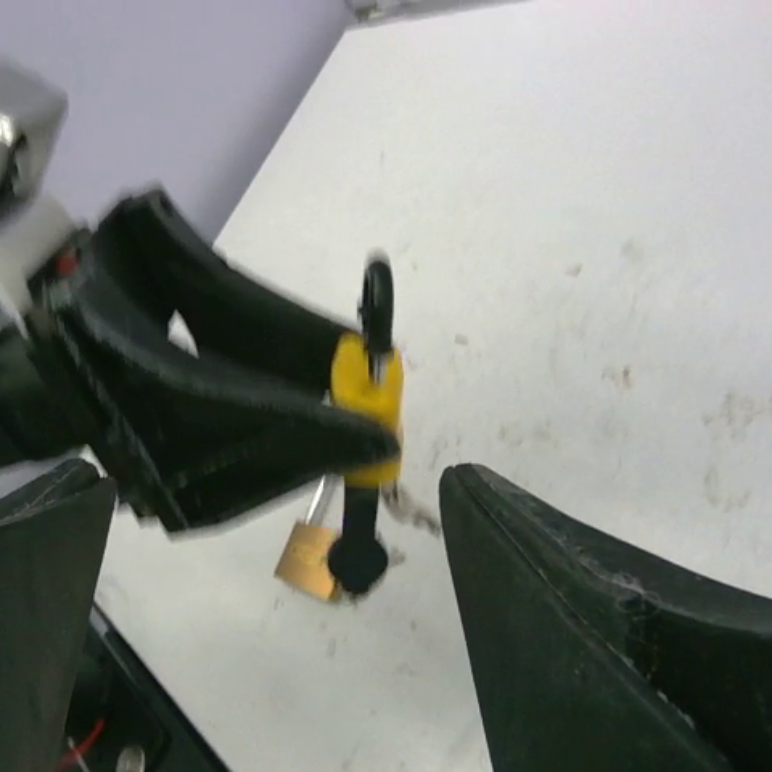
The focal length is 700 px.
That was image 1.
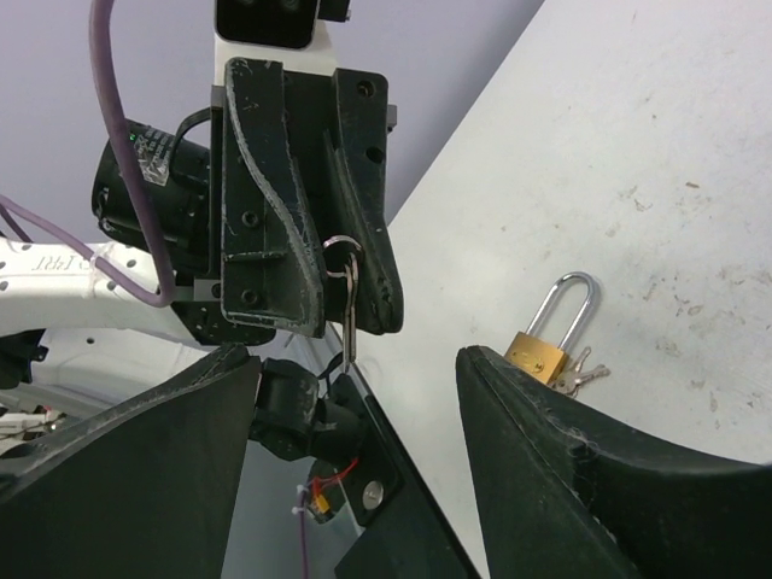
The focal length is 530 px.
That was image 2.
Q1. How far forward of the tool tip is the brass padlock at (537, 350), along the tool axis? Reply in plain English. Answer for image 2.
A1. Along the tool axis, the brass padlock at (537, 350) sits beyond the tool tip by 16.6 cm.

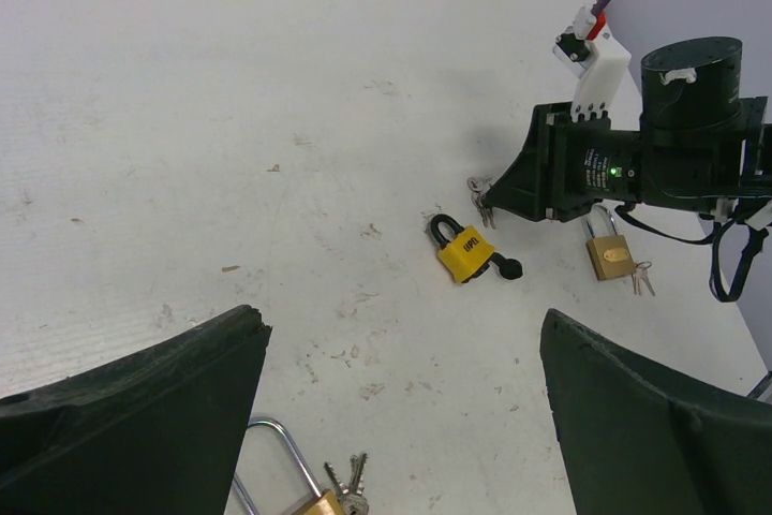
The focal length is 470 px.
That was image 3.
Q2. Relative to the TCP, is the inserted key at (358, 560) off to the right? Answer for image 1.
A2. yes

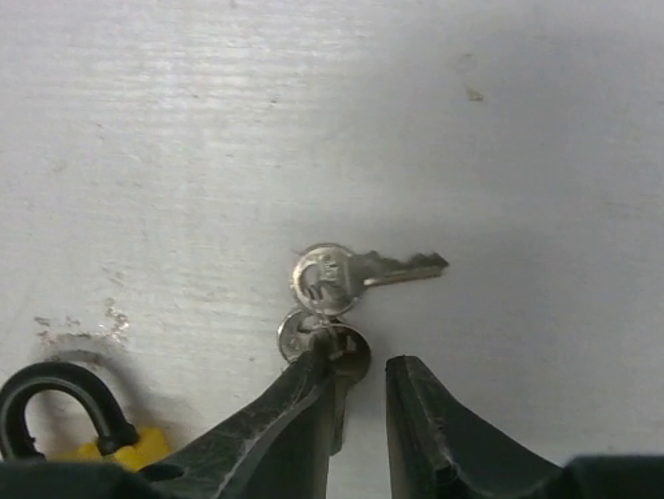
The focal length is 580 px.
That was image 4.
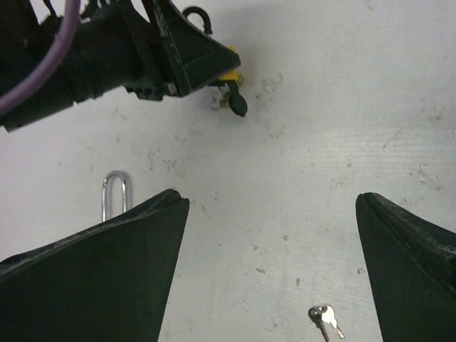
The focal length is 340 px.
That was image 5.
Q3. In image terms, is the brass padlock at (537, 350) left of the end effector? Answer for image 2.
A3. no

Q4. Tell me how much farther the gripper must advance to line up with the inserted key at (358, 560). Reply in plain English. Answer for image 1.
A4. The forward distance from the fingertips along the tool axis to the inserted key at (358, 560) is 3.2 cm.

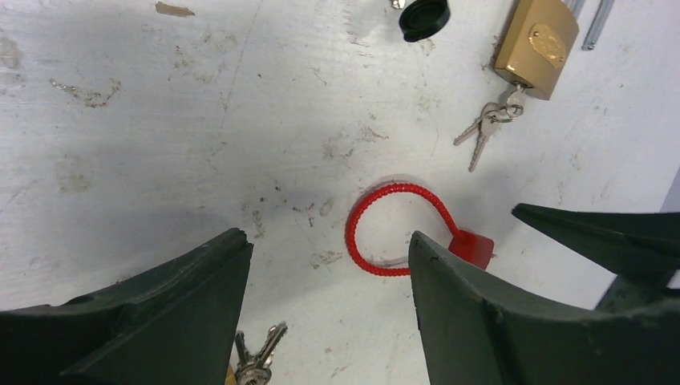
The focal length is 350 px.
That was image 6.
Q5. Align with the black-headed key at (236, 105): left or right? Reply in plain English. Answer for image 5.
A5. For alignment with the black-headed key at (236, 105), the direction of travel is left.

